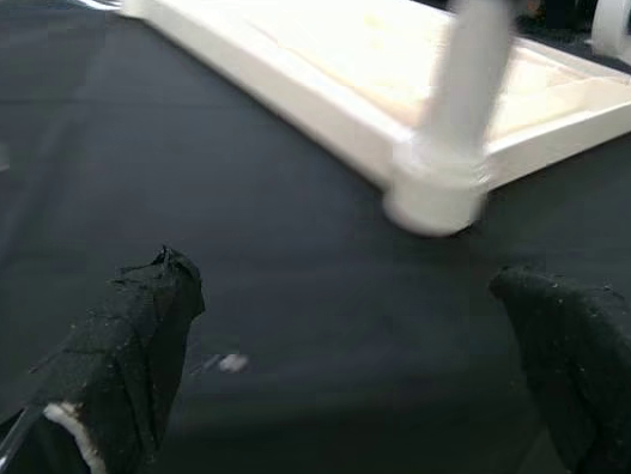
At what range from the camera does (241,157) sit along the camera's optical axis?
31.4 centimetres

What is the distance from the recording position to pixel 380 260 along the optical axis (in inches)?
9.57

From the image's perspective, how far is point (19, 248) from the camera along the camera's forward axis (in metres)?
0.223

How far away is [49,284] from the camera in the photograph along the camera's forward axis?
207 mm

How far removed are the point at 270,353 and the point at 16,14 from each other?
0.501 meters

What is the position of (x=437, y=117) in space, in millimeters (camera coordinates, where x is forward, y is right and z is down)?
(239, 60, -58)

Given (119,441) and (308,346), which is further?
(308,346)

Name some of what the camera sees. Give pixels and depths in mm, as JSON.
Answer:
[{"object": "held leg", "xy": [465, 66], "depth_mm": 214}]

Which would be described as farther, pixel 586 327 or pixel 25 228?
pixel 25 228

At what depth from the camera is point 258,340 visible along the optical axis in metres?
0.195

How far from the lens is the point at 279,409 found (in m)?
0.173

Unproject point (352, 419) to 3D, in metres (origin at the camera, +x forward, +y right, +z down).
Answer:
(0.178, 0.013, 0.065)

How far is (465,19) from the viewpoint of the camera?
203mm

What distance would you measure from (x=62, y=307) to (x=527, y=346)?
17.6cm

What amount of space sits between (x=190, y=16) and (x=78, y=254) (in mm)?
313

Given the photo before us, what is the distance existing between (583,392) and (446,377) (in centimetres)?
12.0

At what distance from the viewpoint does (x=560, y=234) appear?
28.0 cm

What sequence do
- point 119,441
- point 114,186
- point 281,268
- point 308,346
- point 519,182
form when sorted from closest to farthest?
1. point 119,441
2. point 308,346
3. point 281,268
4. point 114,186
5. point 519,182
